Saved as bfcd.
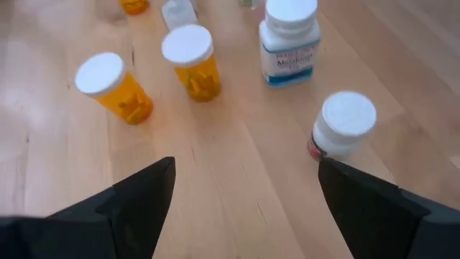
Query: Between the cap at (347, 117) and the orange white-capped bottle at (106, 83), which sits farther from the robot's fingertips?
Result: orange white-capped bottle
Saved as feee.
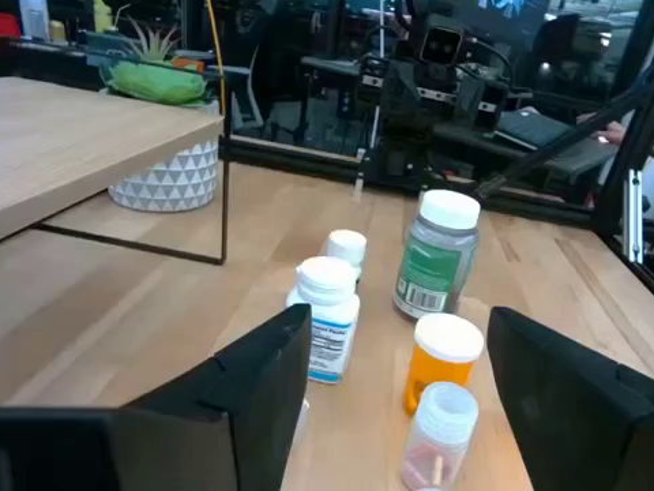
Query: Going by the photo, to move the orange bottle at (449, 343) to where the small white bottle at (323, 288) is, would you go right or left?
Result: left
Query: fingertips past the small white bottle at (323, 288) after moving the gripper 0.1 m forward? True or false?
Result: False
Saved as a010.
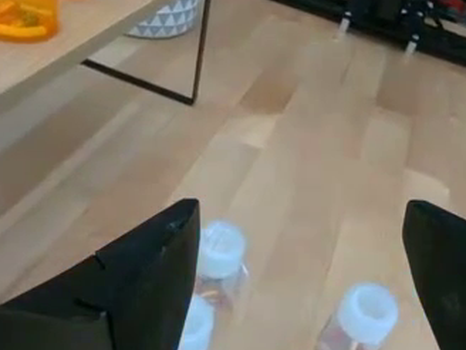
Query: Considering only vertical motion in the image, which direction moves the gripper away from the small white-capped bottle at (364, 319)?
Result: up
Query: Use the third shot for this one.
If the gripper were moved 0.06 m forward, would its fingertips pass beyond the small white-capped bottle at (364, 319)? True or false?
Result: False
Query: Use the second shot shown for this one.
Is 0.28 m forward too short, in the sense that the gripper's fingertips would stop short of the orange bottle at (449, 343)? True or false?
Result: False
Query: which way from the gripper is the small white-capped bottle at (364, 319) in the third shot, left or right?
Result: right
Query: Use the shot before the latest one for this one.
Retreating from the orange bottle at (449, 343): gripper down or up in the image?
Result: up
